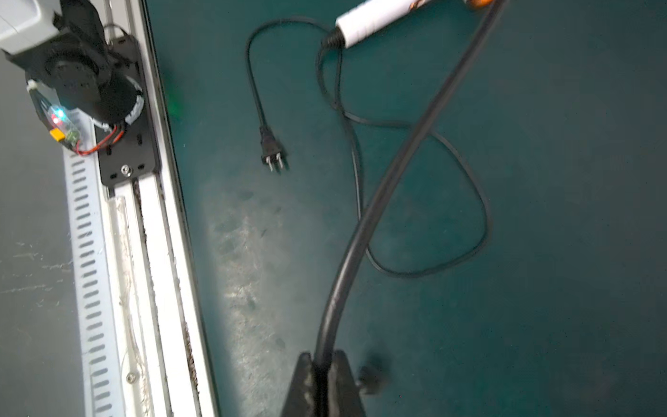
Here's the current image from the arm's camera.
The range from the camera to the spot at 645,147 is 39.4 cm.
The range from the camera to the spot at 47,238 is 38.0 cm.
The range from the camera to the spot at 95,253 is 37.4 cm.
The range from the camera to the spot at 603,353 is 34.8 cm.
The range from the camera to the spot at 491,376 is 34.4 cm.
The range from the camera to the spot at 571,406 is 33.8 cm.
